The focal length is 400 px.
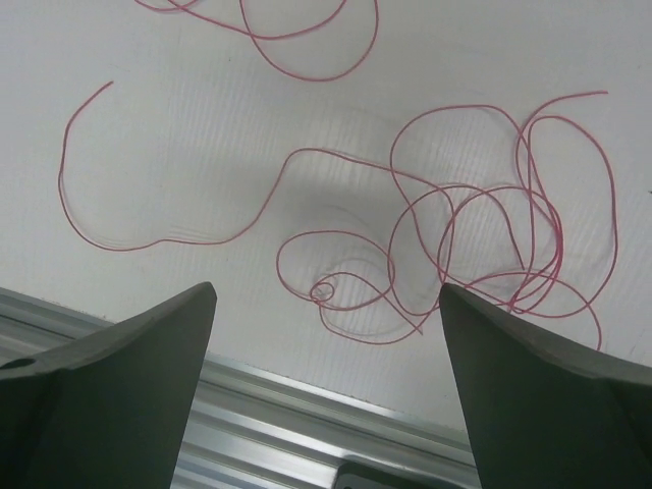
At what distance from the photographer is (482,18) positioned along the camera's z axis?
21.3cm

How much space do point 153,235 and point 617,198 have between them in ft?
0.940

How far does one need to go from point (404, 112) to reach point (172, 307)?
0.174m

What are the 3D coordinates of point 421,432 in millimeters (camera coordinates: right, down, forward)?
(66, 127, 276)

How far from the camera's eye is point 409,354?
0.858 ft

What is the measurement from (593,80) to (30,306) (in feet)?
1.311

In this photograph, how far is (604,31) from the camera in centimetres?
20.6

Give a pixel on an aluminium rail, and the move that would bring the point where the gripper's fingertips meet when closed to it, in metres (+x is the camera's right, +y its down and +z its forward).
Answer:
(255, 406), offset (-0.051, 0.097, 0.140)

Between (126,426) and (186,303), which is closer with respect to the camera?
(126,426)

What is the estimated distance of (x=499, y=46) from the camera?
215mm

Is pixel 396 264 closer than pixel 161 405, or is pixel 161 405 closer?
pixel 161 405

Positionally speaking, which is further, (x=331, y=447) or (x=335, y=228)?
(x=331, y=447)

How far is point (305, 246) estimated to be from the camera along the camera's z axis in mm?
255

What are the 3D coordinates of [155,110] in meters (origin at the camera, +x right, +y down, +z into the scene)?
(-0.108, -0.088, 0.249)

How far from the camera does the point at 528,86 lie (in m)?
0.217

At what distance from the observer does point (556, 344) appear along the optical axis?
0.088 m

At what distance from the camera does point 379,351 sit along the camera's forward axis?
0.866 ft

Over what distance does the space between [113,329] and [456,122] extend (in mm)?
203
